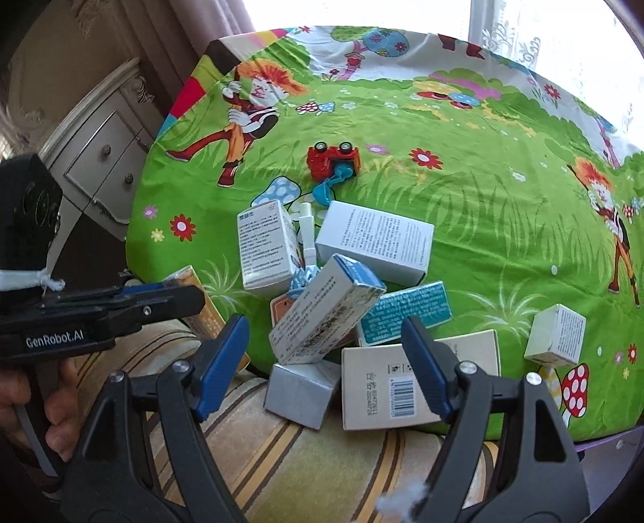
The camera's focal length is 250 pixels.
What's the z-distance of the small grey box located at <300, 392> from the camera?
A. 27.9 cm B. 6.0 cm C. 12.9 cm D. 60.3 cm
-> C. 12.9 cm
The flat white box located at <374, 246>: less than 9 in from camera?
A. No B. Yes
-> B. Yes
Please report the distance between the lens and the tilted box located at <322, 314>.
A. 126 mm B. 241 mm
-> A. 126 mm
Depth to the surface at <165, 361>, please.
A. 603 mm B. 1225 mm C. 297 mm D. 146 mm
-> D. 146 mm
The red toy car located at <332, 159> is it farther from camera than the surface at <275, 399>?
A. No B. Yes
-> B. Yes
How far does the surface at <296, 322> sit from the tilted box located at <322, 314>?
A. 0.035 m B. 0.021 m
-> B. 0.021 m
